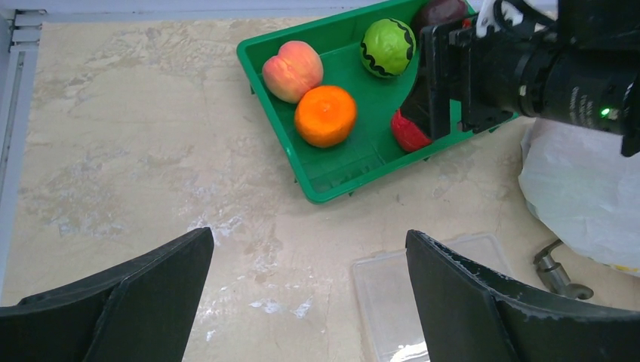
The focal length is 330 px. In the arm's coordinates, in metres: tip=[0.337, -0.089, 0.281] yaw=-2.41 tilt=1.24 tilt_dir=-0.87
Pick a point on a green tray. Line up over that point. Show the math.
Green tray: at (334, 170)
Spot straight below the gripper: (293, 287)
Offset right in the image ≈ 0.050 m
Offset up in the image ≈ 0.155 m
Image right, in the arm's axes = (cos(yaw), sin(yaw)) = (cos(-2.41), sin(-2.41)) = (-0.744, -0.668)
Image up, in the arm's axes = (-sin(yaw), cos(yaw)) = (0.668, -0.744)
Move = offset right * image right + offset up * image up = 0.050 * (-0.744, -0.668) + 0.155 * (0.668, -0.744) = (0.066, -0.149) m
Target = tip + move = (0.337, -0.089) + (0.066, -0.149) = (0.403, -0.238) m
Length of the move = sqrt(0.066^2 + (-0.149)^2) = 0.163 m
Lined up before the move (within 0.02 m)? 0.163 >= 0.02, so no
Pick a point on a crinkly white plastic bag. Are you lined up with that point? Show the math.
Crinkly white plastic bag: at (579, 179)
Spot straight below the gripper: (293, 287)
Offset right in the image ≈ 0.342 m
Offset up in the image ≈ 0.123 m
Image right, in the arm's axes = (cos(yaw), sin(yaw)) = (cos(-2.41), sin(-2.41)) = (-0.744, -0.668)
Image up, in the arm's axes = (-sin(yaw), cos(yaw)) = (0.668, -0.744)
Move = offset right * image right + offset up * image up = 0.342 * (-0.744, -0.668) + 0.123 * (0.668, -0.744) = (-0.172, -0.320) m
Target = tip + move = (0.337, -0.089) + (-0.172, -0.320) = (0.165, -0.409) m
Length of the move = sqrt((-0.172)^2 + (-0.320)^2) = 0.363 m
Lined up (within 0.02 m)? 0.363 >= 0.02, so no
